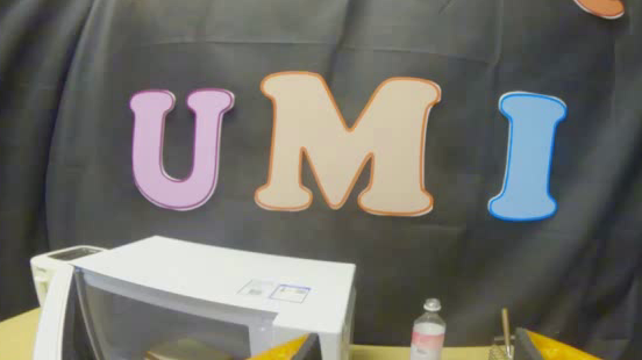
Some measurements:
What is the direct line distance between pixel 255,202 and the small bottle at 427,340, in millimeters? That's roughly 468 mm.
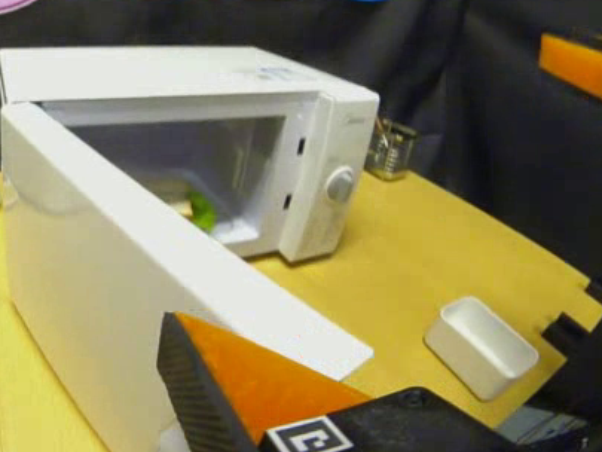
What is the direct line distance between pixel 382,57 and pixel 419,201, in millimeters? That's roughly 361 mm.
